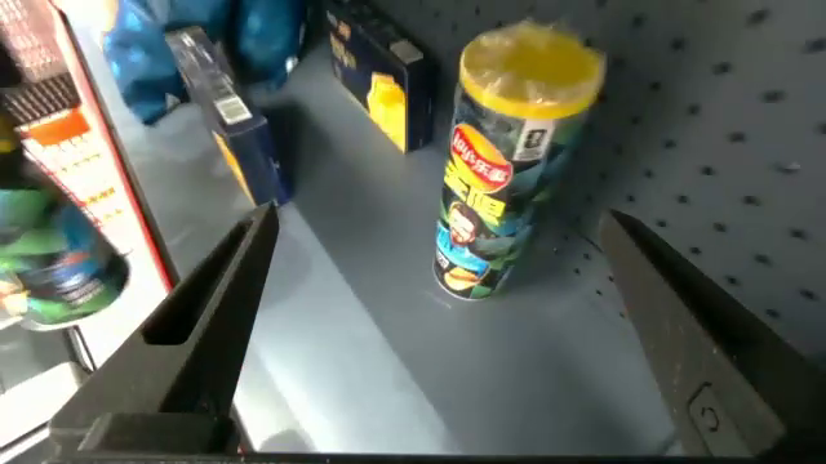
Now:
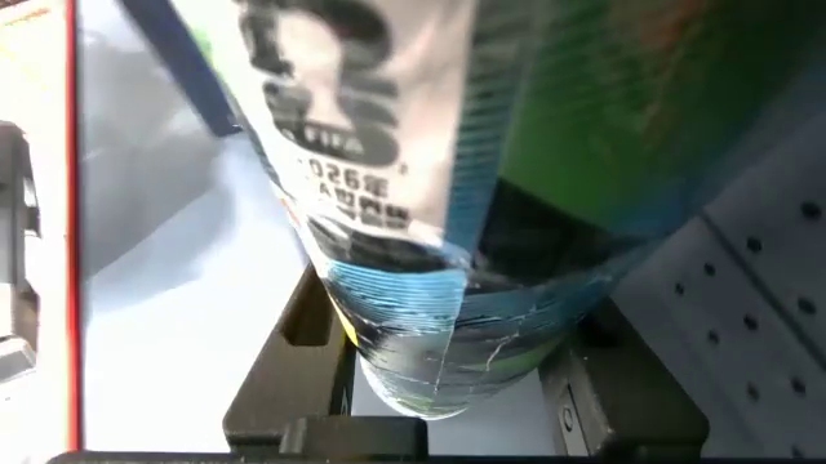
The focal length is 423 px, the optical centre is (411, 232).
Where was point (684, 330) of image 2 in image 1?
[564, 273]
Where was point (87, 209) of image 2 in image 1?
[175, 275]
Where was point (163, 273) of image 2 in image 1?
hidden
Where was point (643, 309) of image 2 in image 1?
[542, 268]
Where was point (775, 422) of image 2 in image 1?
[611, 305]
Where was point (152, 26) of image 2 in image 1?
[245, 151]
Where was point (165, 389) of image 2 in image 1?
[275, 372]
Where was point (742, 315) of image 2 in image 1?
[585, 255]
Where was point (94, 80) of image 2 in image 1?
[147, 187]
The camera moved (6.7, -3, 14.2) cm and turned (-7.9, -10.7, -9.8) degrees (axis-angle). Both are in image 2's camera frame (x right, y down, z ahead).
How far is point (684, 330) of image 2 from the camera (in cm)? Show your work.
Same point in image 1: (564, 273)
Lens distortion: small
With the camera's turn undone = (564, 273) rotated by (7.9, 10.7, 9.8) degrees = (654, 250)
Shift in y = 250 − 330 = -80 px
Pixels from centre = 250 − 232 = 18 px
Depth = (focal length × move down − pixels from centre × move ahead) / shift = (423 × (-3) − 18 × 14.2) / (-80) = (-1269 − 255.6) / (-80) = -1524.6 / (-80) = 19.1 cm
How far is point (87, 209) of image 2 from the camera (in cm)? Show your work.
Same point in image 1: (175, 275)
Lens distortion: small
With the camera's turn undone = (175, 275) rotated by (7.9, 10.7, 9.8) degrees = (271, 184)
Shift in x = 271 − 87 = 184 px
Pixels from centre = 271 − 411 = -140 px
Depth = (focal length × move right − pixels from centre × move ahead) / shift = (423 × 6.7 − (-140) × 14.2) / 184 = (2834.1 − (-1988)) / 184 = 4822.1 / 184 = 26.2 cm
